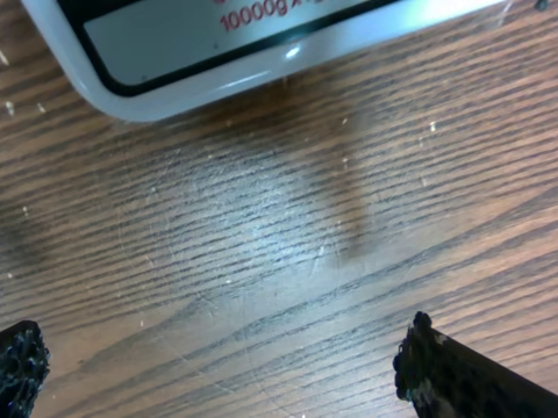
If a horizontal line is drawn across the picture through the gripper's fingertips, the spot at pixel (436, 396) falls below it.
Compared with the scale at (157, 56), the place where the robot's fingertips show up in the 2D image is lower.
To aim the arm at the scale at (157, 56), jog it 1.2 cm left and 6.7 cm up.
